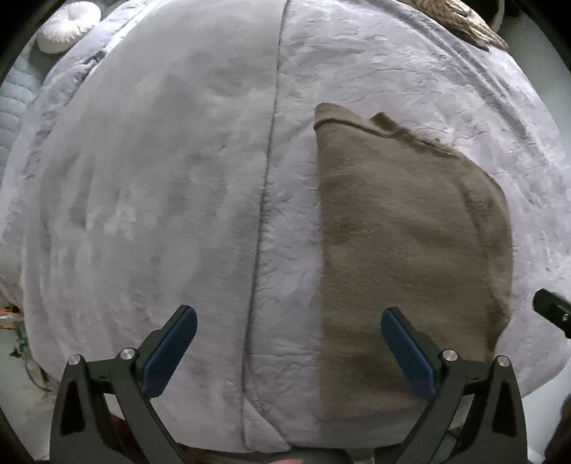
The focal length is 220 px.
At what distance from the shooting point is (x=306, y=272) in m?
0.210

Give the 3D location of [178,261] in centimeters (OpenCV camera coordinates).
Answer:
(-11.2, 2.1, 21.2)

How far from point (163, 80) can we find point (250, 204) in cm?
26.6

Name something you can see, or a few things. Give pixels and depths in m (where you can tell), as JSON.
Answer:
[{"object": "round white cushion", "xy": [68, 25]}, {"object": "small brown knitted garment", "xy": [410, 250], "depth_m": 0.167}, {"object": "lavender blanket", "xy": [160, 196], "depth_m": 0.219}]

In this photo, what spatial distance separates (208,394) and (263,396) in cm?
6.4

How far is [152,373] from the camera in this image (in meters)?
0.062

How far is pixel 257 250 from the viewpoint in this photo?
215mm

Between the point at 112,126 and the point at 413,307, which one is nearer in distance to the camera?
the point at 413,307

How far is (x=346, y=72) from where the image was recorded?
237 millimetres

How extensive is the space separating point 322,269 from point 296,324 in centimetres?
6.1

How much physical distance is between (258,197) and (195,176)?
0.254 ft

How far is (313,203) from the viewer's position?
21.8cm

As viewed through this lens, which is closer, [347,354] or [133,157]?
[347,354]

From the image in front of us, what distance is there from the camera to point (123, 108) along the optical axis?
0.234 meters

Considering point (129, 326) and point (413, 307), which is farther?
point (129, 326)

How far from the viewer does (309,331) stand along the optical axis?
0.203 metres

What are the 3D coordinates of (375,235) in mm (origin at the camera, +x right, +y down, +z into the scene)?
(78, -5, 174)

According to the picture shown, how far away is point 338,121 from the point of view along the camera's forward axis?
0.657 ft
